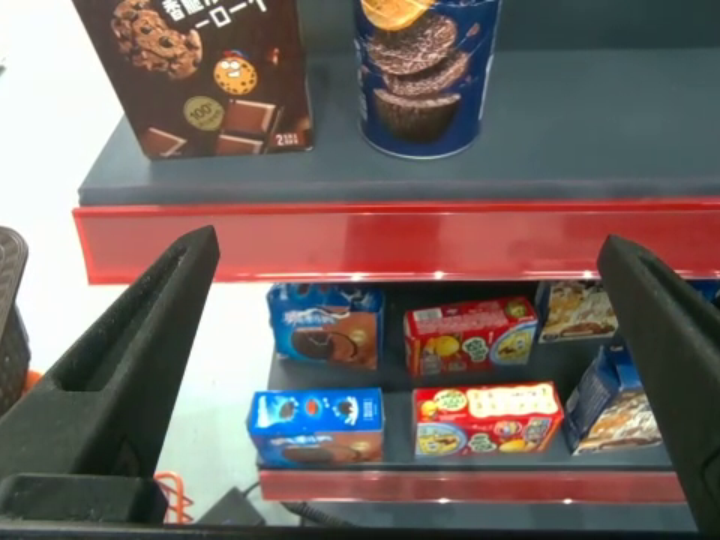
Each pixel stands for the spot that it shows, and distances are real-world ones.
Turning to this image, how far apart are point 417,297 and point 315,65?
0.321 m

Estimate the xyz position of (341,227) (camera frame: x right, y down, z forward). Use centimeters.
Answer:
(-0.9, -2.1, 23.9)

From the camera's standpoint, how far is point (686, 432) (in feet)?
0.291

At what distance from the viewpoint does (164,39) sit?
0.689 feet

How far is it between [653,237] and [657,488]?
16.52 inches

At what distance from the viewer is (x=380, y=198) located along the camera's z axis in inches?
9.37

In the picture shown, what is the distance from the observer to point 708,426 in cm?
8.2

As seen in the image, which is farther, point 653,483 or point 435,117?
point 653,483

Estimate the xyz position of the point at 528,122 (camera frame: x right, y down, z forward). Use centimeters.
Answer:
(9.1, -7.9, 26.2)

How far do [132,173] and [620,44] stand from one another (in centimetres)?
30.6

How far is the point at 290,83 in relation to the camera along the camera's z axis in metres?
0.228

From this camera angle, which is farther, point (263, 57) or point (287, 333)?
point (287, 333)

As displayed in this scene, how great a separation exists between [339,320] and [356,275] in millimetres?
297

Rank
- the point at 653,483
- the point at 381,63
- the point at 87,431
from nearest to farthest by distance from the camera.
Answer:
the point at 87,431
the point at 381,63
the point at 653,483

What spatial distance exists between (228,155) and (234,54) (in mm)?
53

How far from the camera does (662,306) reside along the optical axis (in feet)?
0.320

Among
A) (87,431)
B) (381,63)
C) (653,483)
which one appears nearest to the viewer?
(87,431)

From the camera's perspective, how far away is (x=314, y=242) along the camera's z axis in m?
0.243

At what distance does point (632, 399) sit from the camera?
437 millimetres

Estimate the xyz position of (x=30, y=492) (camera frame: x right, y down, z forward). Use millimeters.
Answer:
(-42, 29, 63)

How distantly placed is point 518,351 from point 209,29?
46.3 centimetres

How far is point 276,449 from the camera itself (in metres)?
0.481

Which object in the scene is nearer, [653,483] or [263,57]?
[263,57]
